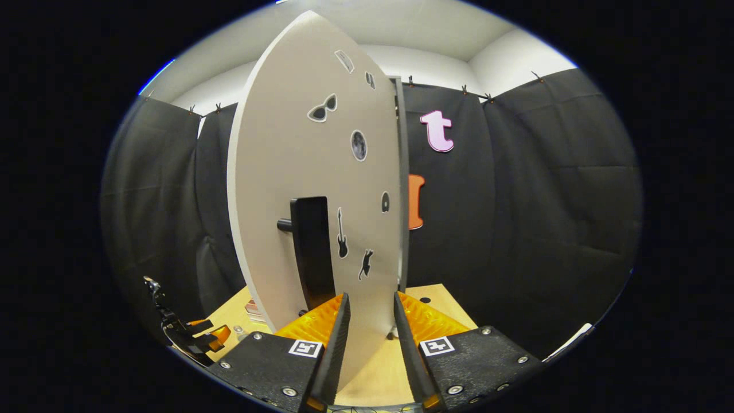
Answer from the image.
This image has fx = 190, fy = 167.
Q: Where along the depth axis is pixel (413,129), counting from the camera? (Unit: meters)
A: ~0.256 m
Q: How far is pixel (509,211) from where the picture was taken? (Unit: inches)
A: ~9.6 in
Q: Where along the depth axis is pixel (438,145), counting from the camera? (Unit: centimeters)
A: ~26.0 cm
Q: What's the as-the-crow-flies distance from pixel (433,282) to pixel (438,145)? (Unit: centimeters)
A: ~25.9 cm
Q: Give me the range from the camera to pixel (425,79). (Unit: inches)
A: ~9.8 in
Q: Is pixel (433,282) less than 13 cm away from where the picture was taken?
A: No
